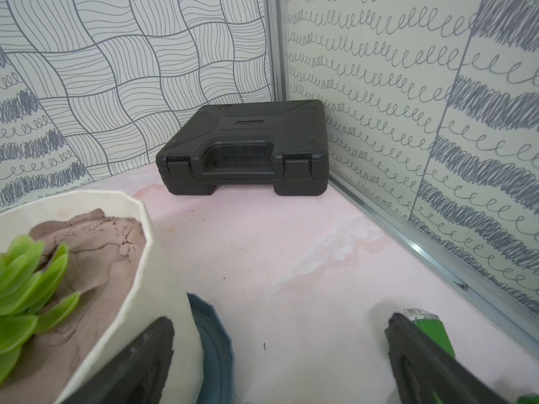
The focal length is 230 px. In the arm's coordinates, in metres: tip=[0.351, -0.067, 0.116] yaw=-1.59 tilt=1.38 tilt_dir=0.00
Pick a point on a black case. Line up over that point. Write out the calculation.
Black case: pixel (247, 146)
Where the gripper would land: (293, 400)
Offset right in the picture ≈ -0.047 m
Offset up in the picture ≈ 0.241 m
Picture right, in the arm's axes = (cos(yaw), sin(yaw)) = (cos(-1.59), sin(-1.59)) = (-0.019, -1.000)
Picture up, in the arm's axes = (-sin(yaw), cos(yaw)) = (1.000, -0.019)
Move = offset right * picture right + offset up * picture up = -0.047 * (-0.019, -1.000) + 0.241 * (1.000, -0.019) = (0.242, 0.042) m
Target = tip + move = (0.351, -0.067) + (0.242, 0.042) = (0.593, -0.025) m
Distance to move = sqrt(0.242^2 + 0.042^2) = 0.246 m
Lined up before moving (within 0.02 m)? 0.246 >= 0.02, so no
